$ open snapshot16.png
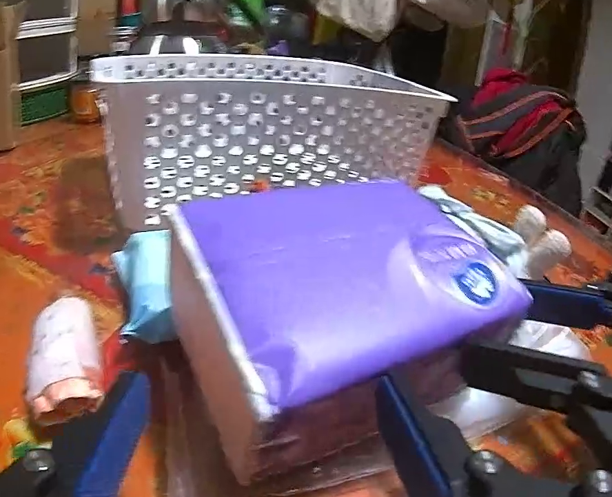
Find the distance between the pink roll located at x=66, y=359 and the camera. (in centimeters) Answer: 15.4 cm.
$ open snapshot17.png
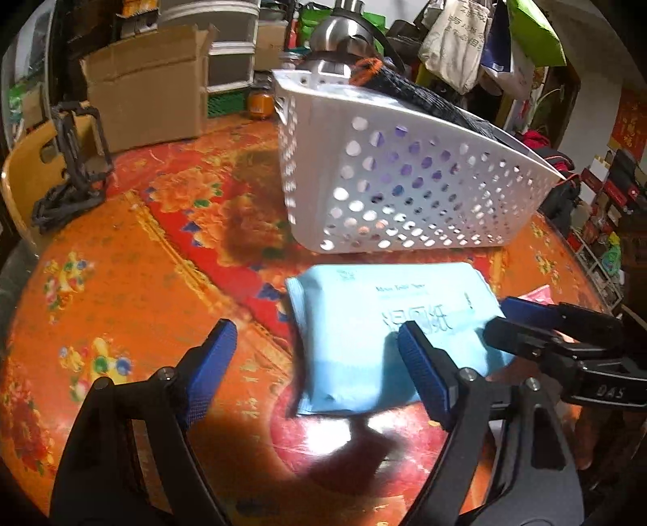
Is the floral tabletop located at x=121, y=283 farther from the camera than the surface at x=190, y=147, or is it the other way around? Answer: The surface at x=190, y=147, by depth.
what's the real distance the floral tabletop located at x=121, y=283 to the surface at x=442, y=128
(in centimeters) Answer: Around 24.2 cm.
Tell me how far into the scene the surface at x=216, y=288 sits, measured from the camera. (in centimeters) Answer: Close to 16.4 cm.
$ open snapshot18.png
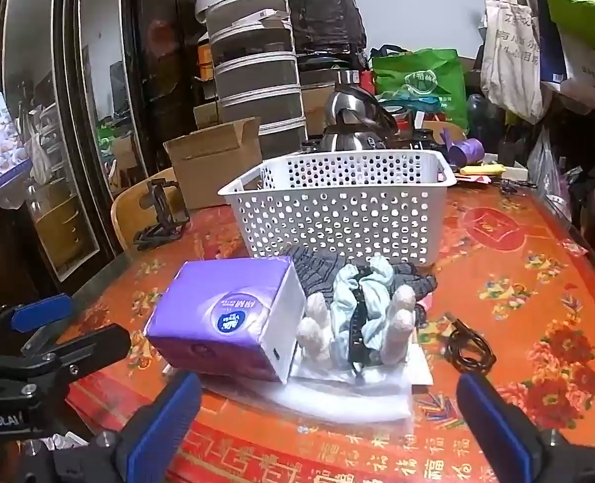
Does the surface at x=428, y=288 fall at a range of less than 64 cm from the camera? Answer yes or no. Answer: yes
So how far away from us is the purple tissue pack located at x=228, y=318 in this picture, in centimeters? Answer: 21.6 cm or so.
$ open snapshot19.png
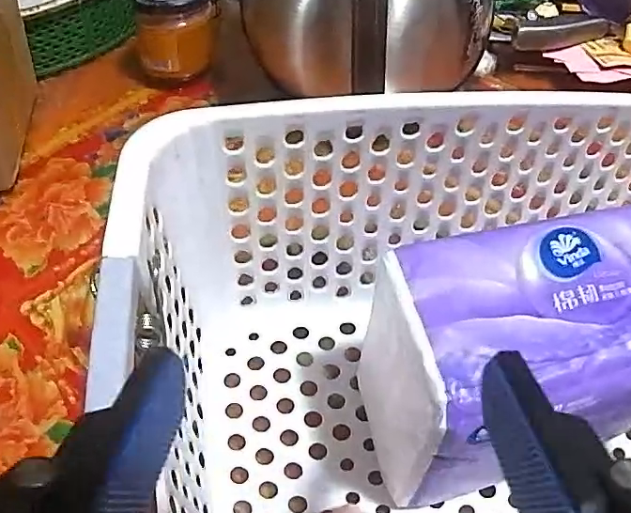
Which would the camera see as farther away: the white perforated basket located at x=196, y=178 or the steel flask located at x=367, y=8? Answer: The steel flask is more distant.
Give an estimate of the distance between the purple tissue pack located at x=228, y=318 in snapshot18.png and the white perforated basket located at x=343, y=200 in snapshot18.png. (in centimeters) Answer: Estimated: 19.0 cm.
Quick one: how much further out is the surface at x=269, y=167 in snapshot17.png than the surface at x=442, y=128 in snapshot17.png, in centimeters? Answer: About 18.5 cm.
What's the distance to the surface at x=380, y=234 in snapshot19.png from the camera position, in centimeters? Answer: Maybe 25.8 cm.
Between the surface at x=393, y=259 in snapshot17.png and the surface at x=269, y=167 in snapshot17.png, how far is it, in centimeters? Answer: Estimated: 19.0 cm.
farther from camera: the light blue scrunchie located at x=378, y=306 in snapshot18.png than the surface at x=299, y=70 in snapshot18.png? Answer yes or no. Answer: no
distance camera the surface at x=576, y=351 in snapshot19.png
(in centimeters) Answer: About 15.8 cm.
